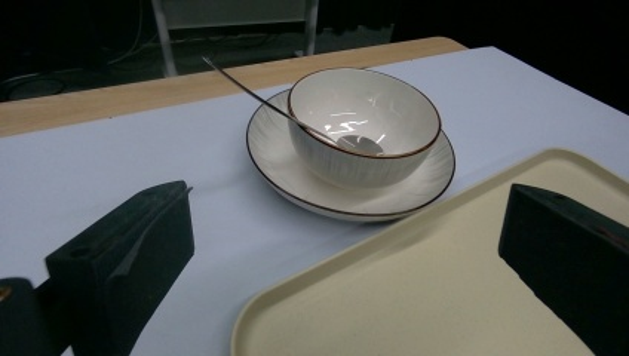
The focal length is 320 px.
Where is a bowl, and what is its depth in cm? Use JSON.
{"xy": [374, 114], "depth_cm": 28.8}
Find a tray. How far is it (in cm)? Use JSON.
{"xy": [417, 292], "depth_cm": 21.7}
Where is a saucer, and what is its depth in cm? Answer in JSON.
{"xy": [389, 203], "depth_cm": 26.1}
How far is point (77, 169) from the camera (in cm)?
26.3
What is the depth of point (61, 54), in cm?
137.1
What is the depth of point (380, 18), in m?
2.338
